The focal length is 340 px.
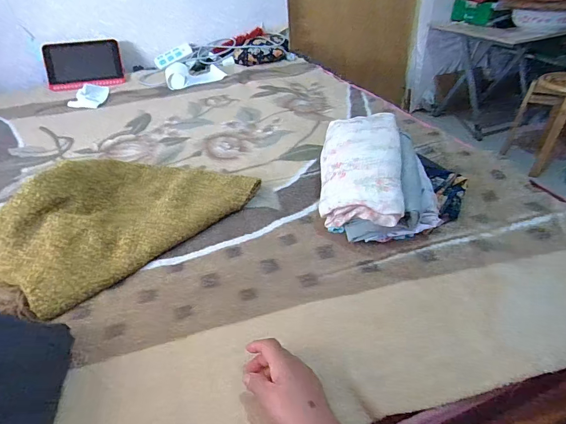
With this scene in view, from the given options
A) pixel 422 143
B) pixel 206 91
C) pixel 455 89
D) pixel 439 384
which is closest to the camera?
pixel 439 384

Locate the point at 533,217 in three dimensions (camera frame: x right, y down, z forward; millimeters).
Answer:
(488, 12, 667)

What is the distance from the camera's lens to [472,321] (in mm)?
489

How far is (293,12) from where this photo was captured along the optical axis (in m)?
1.997

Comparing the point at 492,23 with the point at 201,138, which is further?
the point at 492,23

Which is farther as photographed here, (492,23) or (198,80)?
(492,23)

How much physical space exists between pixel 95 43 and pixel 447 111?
2.019 meters

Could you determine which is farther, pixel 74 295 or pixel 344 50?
pixel 344 50

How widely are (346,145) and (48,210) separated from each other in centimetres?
61.4

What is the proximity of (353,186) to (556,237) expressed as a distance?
376 millimetres

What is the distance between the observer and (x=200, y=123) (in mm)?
1127

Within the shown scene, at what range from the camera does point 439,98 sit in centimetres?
225.6

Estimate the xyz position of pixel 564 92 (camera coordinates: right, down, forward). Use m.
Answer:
(1.237, -0.525, 1.504)

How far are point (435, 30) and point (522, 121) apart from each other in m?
0.746

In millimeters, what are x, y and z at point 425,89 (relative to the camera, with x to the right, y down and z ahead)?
(955, -817, 2290)

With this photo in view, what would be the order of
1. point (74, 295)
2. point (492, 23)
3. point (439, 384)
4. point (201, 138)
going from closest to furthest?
point (439, 384)
point (74, 295)
point (201, 138)
point (492, 23)

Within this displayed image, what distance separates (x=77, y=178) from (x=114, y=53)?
1.032 meters

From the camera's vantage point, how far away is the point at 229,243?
0.668m

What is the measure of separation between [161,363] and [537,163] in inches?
79.54

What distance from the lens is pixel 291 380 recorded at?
375 millimetres

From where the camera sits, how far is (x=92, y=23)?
59.24 inches

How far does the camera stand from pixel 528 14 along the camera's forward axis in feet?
5.590

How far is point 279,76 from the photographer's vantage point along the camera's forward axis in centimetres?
147.2
